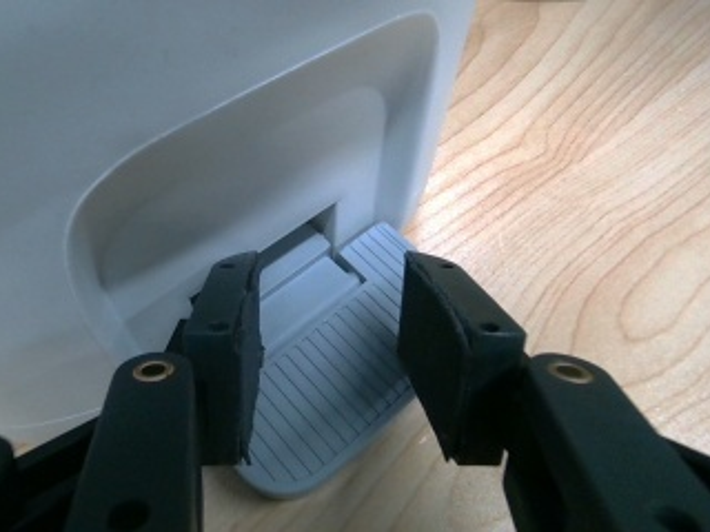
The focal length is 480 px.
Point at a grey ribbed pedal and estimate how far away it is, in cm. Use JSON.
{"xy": [333, 386], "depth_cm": 9.6}
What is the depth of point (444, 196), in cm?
15.5
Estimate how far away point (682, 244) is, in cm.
13.6
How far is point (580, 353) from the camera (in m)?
0.118
